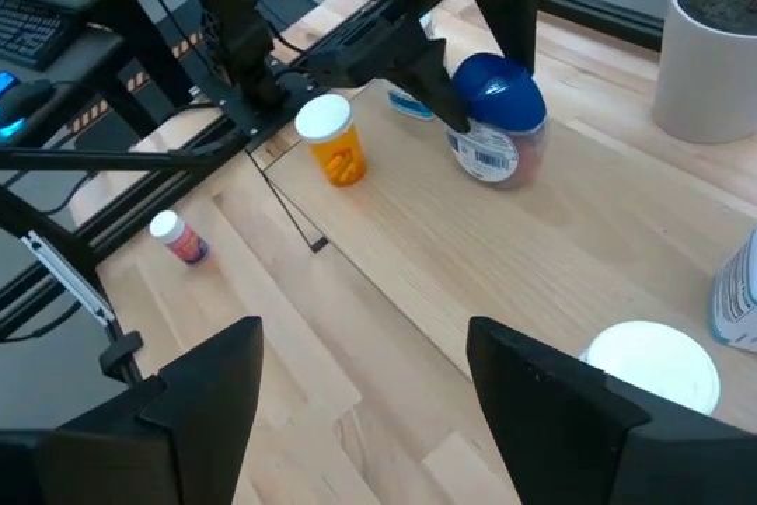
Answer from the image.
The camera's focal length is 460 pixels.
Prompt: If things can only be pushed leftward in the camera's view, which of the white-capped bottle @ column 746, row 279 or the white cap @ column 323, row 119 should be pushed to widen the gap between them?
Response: the white cap

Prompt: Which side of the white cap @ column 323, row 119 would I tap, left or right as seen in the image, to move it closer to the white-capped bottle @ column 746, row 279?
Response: left

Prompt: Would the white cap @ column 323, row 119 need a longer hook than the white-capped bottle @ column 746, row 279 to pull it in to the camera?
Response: yes

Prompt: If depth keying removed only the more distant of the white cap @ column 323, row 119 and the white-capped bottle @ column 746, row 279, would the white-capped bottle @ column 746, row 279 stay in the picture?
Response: yes

